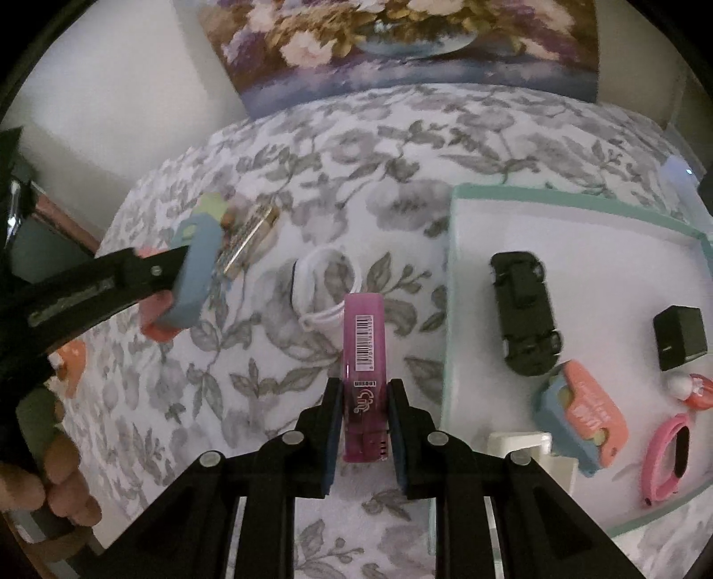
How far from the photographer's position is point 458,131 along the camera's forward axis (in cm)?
23.0

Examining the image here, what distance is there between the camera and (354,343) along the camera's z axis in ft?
0.41

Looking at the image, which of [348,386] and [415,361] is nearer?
[348,386]

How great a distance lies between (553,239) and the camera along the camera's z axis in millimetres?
164

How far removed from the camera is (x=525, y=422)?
13.3cm

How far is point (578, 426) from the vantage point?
4.09 inches

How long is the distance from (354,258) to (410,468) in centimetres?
16.5

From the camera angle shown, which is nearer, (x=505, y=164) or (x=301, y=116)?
(x=505, y=164)

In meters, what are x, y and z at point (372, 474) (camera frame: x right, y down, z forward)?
(0.007, 0.100, 0.150)

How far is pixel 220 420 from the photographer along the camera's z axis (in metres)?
0.19

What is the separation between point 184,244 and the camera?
13.1cm

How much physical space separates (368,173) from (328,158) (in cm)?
6.2

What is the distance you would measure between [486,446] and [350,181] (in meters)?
0.24

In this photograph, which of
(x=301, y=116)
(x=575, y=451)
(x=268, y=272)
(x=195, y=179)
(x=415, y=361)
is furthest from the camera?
(x=195, y=179)

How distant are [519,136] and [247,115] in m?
0.44

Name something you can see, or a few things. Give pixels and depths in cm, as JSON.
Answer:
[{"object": "floral cloth", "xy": [276, 401], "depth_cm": 18.4}, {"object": "black car", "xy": [524, 311], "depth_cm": 13.3}, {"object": "white smartwatch", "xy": [327, 285], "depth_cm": 20.6}]

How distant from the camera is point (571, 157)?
0.603 ft

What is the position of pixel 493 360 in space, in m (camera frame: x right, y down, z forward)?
(0.080, 0.029, 0.152)
